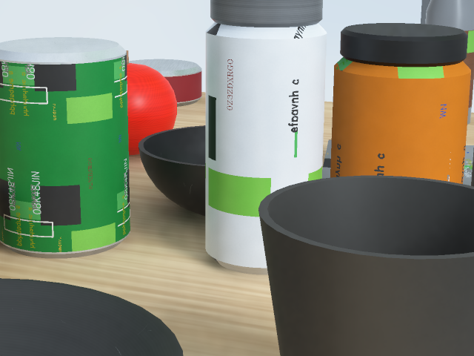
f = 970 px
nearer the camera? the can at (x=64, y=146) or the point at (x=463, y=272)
point at (x=463, y=272)
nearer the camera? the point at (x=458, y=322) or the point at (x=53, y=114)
point at (x=458, y=322)
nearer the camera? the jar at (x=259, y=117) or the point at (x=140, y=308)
point at (x=140, y=308)
